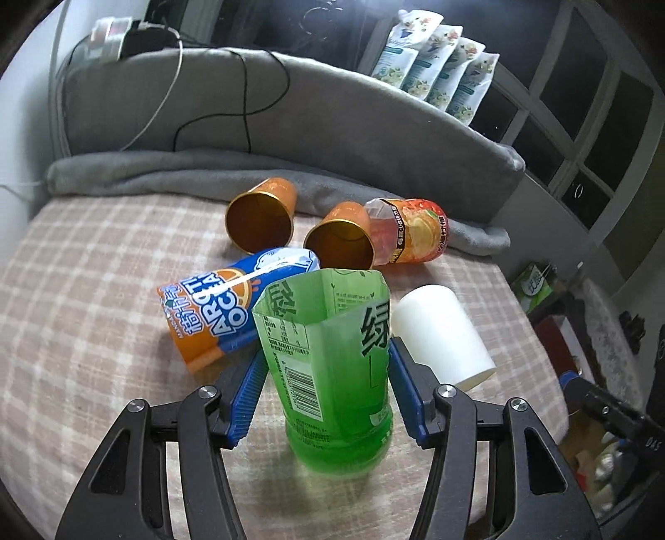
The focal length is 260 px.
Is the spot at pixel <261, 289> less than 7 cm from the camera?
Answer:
No.
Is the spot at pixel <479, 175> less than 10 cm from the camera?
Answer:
No.
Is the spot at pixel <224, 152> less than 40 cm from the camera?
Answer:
Yes.
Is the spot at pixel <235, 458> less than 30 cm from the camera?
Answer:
Yes.
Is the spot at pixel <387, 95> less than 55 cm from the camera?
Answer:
Yes.
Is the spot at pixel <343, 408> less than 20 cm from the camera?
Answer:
Yes.
